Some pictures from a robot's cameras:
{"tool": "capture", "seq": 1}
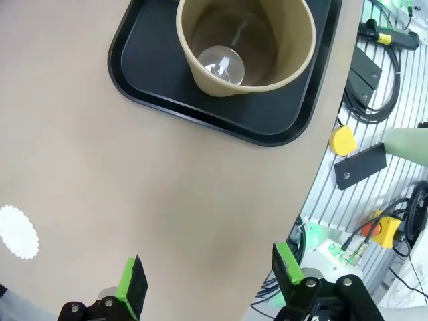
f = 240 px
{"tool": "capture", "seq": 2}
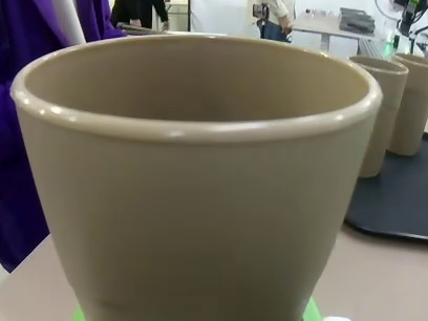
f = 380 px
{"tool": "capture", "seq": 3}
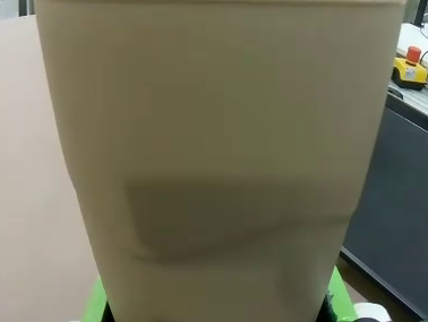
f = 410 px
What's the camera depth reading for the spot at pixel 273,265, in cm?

about 7.5 cm

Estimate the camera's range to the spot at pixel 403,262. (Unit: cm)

about 25.2 cm

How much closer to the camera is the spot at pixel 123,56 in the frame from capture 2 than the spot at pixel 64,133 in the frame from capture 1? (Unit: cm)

18.1 cm

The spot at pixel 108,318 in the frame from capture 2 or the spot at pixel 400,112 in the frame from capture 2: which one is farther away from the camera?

the spot at pixel 400,112 in the frame from capture 2

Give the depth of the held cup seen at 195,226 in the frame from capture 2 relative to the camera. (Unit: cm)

about 5.5 cm

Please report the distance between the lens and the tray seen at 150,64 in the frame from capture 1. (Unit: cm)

about 27.0 cm

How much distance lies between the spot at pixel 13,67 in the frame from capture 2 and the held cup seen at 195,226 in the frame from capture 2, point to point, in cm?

about 53.3 cm

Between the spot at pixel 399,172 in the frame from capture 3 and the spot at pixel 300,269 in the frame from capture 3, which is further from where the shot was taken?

the spot at pixel 399,172 in the frame from capture 3

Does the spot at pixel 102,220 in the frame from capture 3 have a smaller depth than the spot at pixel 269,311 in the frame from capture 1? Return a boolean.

true

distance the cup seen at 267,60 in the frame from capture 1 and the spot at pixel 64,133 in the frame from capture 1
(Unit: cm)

about 28.3 cm

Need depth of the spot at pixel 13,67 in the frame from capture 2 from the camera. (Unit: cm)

about 48.3 cm

